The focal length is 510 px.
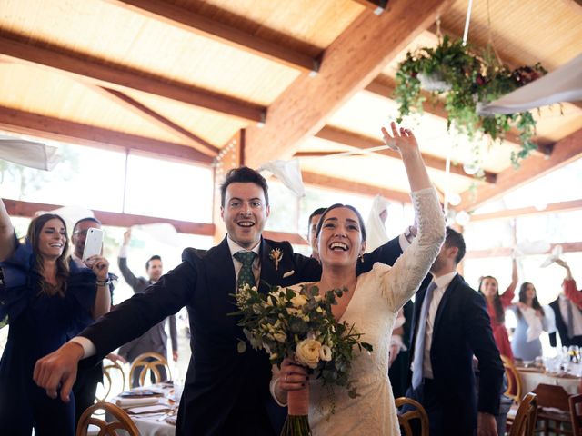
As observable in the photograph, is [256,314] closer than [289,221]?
Yes

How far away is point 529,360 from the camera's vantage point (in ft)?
20.9

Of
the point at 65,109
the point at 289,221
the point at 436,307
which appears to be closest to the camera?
the point at 436,307

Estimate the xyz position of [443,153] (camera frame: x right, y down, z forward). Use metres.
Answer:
(2.96, -1.25, 9.96)

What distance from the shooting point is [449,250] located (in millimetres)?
2879

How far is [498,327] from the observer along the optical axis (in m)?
5.70

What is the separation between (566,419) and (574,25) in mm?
5216

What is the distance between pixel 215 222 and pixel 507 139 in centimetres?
531

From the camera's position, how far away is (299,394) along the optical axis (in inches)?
57.4

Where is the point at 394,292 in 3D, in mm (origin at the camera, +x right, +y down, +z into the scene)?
(343, 249, 1704)

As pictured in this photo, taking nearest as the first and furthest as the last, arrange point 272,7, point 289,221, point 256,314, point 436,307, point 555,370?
point 256,314 < point 436,307 < point 555,370 < point 272,7 < point 289,221

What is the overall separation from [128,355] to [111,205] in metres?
3.03

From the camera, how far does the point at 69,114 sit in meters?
7.42

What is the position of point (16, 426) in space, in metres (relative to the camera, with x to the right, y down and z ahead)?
(-1.36, 1.03, 2.54)

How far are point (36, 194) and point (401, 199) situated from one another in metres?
7.32

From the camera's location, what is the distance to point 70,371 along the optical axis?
1213mm

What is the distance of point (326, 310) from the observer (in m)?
1.48

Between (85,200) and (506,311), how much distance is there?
6049mm

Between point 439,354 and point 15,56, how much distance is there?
569 cm

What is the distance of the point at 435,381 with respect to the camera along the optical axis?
260cm

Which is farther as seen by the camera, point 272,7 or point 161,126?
point 161,126

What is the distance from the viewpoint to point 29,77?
671 cm

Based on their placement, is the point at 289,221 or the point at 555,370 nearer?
the point at 555,370
